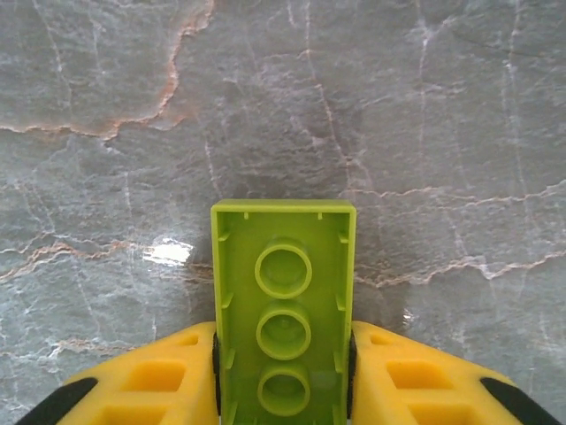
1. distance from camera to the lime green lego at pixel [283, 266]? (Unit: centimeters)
Estimated at 8.2 cm.
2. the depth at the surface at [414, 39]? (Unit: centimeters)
It's about 8.1 cm away.
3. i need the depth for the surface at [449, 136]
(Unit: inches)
Close to 3.3 in.
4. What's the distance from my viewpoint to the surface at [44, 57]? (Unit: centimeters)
About 8.5 cm from the camera.
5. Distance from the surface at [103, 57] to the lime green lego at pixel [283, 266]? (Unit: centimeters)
I get 6.8 cm.
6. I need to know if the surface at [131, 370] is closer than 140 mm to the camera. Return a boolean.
true
